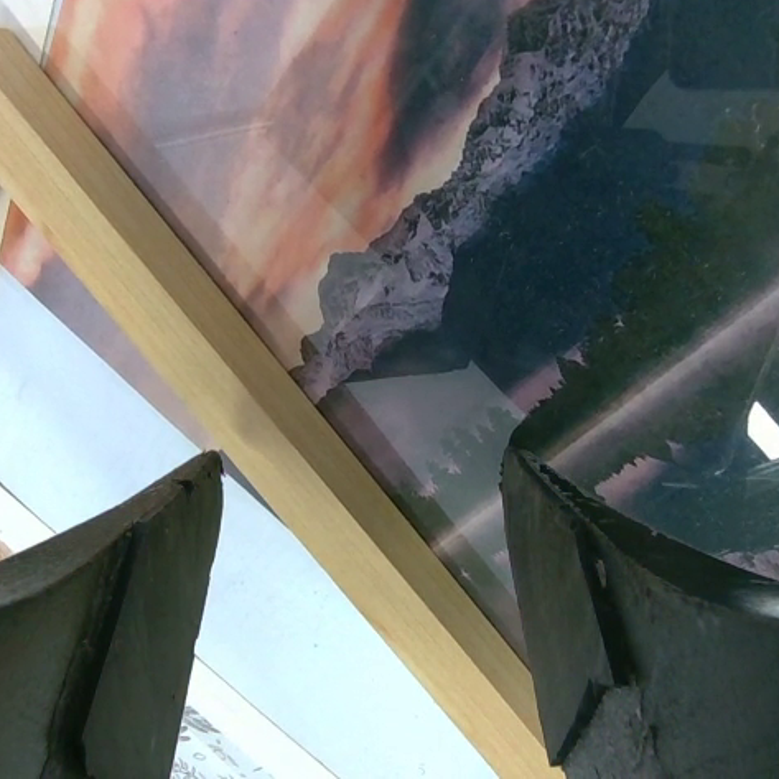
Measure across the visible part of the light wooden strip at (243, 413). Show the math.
True size ≈ 2.4 cm
Edge pixels: (215, 437), (288, 378)
Size in pixels = √((288 − 215)² + (437 − 378)²) = 94 px
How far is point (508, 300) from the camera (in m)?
0.13
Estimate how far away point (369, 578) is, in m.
0.17
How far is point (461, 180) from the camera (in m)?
0.13
